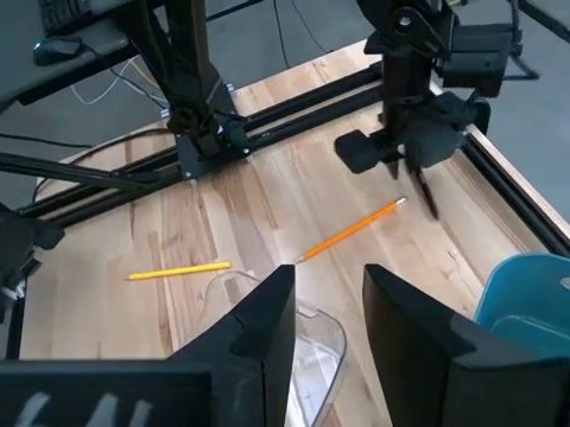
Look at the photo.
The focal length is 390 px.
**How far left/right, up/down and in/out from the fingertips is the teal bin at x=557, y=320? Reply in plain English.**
279 millimeters to the right, 205 millimeters down and 262 millimeters forward to reach the teal bin.

